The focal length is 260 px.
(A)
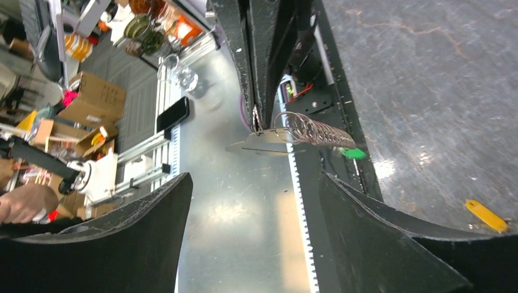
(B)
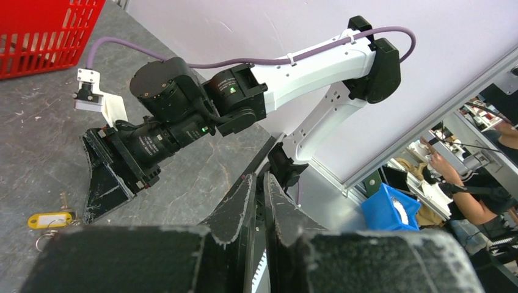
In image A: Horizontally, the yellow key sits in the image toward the right.
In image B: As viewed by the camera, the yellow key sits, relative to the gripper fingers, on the left.
